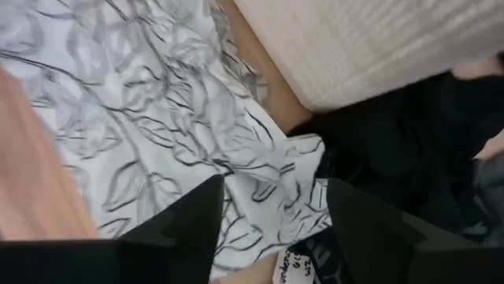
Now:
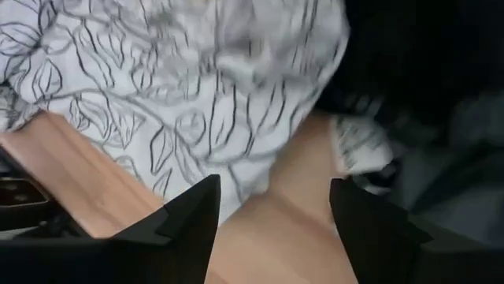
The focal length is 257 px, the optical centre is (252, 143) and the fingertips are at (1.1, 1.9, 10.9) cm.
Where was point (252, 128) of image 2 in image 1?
[225, 238]
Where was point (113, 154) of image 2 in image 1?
[64, 154]
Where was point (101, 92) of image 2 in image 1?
[81, 83]
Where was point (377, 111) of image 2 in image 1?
[325, 259]
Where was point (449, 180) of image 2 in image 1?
out of view
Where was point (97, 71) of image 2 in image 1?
[87, 59]
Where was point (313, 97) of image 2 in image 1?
[289, 244]
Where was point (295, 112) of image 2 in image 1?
[268, 248]
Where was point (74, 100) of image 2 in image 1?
[43, 73]
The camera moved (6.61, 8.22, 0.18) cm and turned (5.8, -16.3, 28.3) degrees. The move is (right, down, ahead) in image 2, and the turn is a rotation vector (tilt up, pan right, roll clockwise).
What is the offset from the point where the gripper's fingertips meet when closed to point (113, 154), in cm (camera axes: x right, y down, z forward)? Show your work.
Same point in image 1: (64, 154)
Lens distortion: small
Without the rotation = (64, 154) rotated by (-5.8, 16.3, -28.3) degrees = (183, 238)
Disparity in y = 238 − 154 = 84 px
Pixels from centre = 238 − 143 = 95 px
Depth = (focal length × move down − pixels from centre × move ahead) ÷ disparity = (257 × 8.22 − 95 × 0.18) ÷ 84 = (2112.54 − 17.1) ÷ 84 = 2095.44 ÷ 84 = 24.9 cm
Right of the camera = (x − centre x) × depth ÷ focal length = (113 − 252) × 24.9 ÷ 257 = -13.5 cm
Down from the camera = (y − centre y) × depth ÷ focal length = (154 − 143) × 24.9 ÷ 257 = 1.1 cm
From the fingertips = (right, down, depth) − fingertips = (-13.5, 1.1, 24.9) − (1.1, 1.9, 10.9) = (-14.6, -0.8, 14.0) cm
Is that point where the fingertips would close? no
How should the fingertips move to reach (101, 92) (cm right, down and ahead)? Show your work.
Same point in image 1: (81, 83)
Lens distortion: small
Without the rotation = (81, 83) rotated by (-5.8, 16.3, -28.3) degrees = (169, 175)
Disparity in y = 175 − 92 = 83 px
Pixels from centre = 175 − 143 = 32 px
Depth = (focal length × move down − pixels from centre × move ahead) ÷ disparity = (257 × 8.22 − 32 × 0.18) ÷ 83 = (2112.54 − 5.76) ÷ 83 = 2106.78 ÷ 83 = 25.4 cm
Right of the camera = (x − centre x) × depth ÷ focal length = (101 − 252) × 25.4 ÷ 257 = -14.9 cm
Down from the camera = (y − centre y) × depth ÷ focal length = (92 − 143) × 25.4 ÷ 257 = -5.0 cm
From the fingertips = (right, down, depth) − fingertips = (-14.9, -5.0, 25.4) − (1.1, 1.9, 10.9) = (-16.0, -6.9, 14.5) cm
Is that point where the fingertips would close? no
